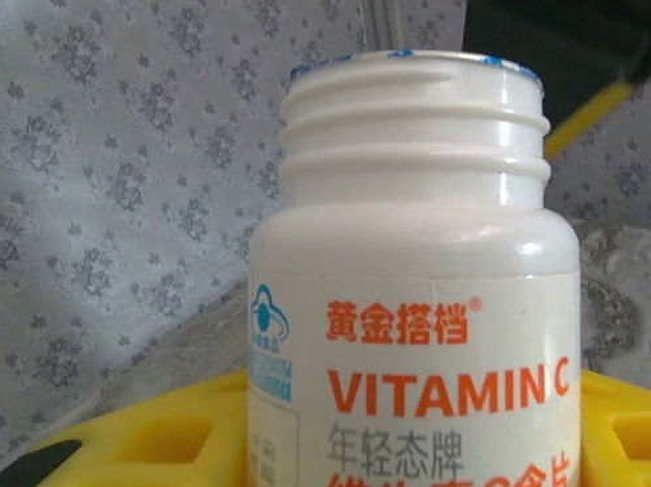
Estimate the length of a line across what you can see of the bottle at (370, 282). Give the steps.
True span ≈ 4.0 cm
Endpoints: (249, 282), (579, 282)
Apparent span = 579 − 249 = 330 px
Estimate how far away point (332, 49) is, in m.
0.732
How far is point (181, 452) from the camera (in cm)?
7.4
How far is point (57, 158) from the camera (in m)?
0.458
